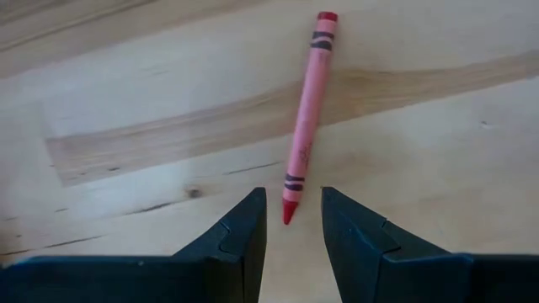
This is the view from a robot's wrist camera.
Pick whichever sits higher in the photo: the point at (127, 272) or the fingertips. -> The fingertips
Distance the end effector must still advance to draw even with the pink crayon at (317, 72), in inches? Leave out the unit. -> 0.8
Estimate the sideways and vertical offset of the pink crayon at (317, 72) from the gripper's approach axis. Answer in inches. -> 0.3 right, then 1.9 up
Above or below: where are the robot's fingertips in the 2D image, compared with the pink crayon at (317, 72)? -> Below
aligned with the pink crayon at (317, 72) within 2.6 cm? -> No
